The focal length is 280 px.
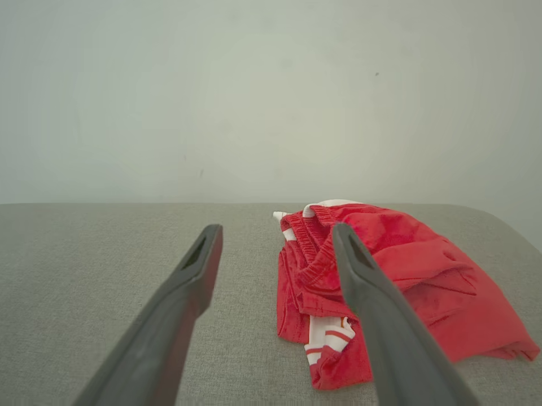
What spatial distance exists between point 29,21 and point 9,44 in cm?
7.3

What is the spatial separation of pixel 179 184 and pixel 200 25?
32.6 centimetres

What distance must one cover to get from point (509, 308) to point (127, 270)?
1.253 feet

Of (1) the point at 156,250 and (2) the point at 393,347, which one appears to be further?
(1) the point at 156,250

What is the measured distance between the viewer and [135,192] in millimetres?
677

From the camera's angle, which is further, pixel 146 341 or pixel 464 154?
pixel 464 154

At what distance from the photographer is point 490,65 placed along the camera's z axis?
474 millimetres

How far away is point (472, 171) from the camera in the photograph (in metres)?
0.561

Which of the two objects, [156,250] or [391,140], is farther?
[391,140]

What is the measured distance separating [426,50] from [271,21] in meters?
0.281

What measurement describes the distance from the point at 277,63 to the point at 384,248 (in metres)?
0.418

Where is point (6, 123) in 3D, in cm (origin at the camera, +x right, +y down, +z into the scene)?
(-59.9, -18.0, 63.7)

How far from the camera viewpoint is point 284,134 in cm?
57.3

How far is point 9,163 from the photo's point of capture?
2.237ft

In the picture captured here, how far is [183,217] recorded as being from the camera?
1.425 feet

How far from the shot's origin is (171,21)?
1.661 feet

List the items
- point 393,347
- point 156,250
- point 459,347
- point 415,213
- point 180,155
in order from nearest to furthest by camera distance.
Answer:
point 393,347 < point 459,347 < point 156,250 < point 415,213 < point 180,155

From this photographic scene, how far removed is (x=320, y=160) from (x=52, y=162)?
622 mm

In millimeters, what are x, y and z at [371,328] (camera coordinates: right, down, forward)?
(25, 32, 68)

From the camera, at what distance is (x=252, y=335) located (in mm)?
244

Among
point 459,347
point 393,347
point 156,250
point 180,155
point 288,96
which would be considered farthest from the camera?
point 180,155

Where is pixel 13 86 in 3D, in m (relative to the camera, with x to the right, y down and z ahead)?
(-0.549, -0.249, 0.595)

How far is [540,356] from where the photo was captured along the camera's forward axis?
20.9 centimetres
